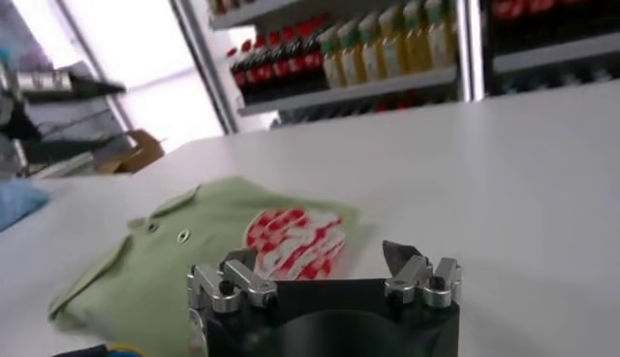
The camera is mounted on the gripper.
Tell me if point (555, 67) is nearer to the camera than 200 centimetres.
Answer: Yep.
Can you tell if point (236, 16) is more than 300 centimetres away from the camera?
Answer: Nope.
What's the distance to point (150, 41) from the camera position? A rough figure will do. Spell it out.
Answer: Two hundred twenty-three centimetres.
Point (471, 116) — depth? A rough figure will do. Spell it out.
Answer: Forty-six centimetres.
What's the 3D distance point (346, 221) to point (236, 16)? A rough figure will do. Spell it out.
Answer: One hundred thirteen centimetres.
In the actual world, point (555, 67) is how far from point (414, 133)? A rough figure will do. Spell it out.
Answer: Eighty-six centimetres.
Okay, point (414, 133) versus point (346, 221): which one's closer to the camera?
Answer: Point (346, 221).
